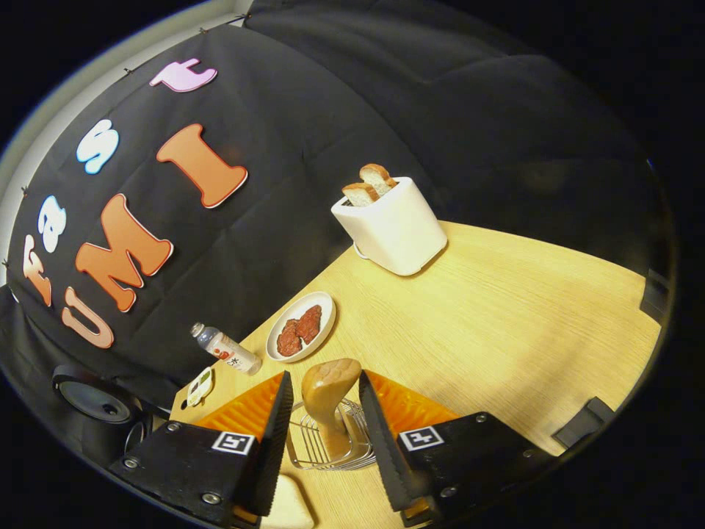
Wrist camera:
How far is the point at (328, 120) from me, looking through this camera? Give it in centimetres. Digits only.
57.0
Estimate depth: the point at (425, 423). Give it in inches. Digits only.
3.1
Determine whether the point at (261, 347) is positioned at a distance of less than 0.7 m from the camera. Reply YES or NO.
YES.
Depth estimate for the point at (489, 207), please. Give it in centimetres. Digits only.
63.5
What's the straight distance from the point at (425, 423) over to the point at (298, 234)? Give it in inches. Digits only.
24.3
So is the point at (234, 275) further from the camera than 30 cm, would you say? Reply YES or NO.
YES.
